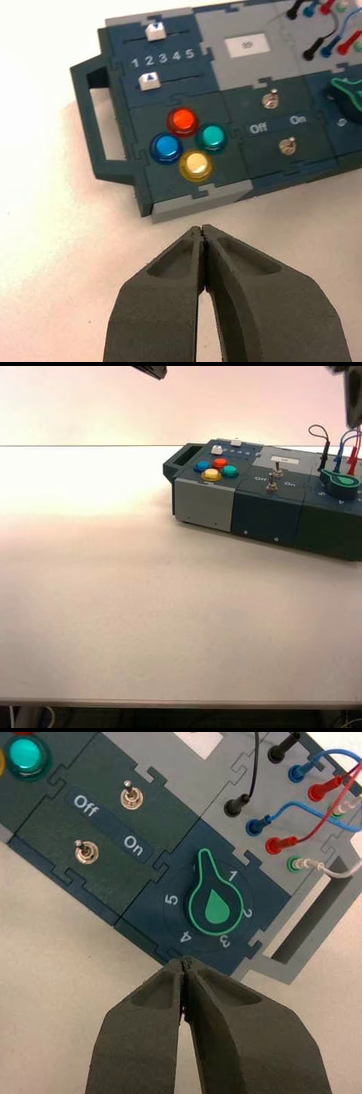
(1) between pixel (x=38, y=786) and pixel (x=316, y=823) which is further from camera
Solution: pixel (x=316, y=823)
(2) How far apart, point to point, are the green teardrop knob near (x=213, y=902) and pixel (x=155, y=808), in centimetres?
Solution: 8.6
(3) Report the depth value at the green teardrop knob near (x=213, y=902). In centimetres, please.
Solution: 23.9
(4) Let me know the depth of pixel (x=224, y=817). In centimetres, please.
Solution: 25.8
